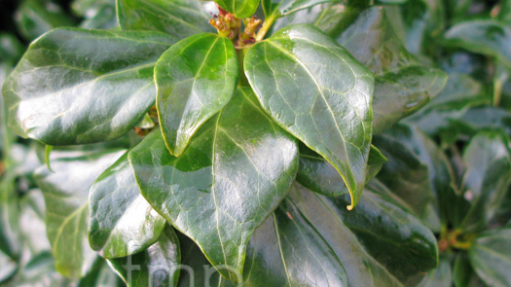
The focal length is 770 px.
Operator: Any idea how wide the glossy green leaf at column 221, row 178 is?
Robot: 48 millimeters
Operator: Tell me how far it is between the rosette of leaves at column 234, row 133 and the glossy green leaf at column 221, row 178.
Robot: 18 millimeters
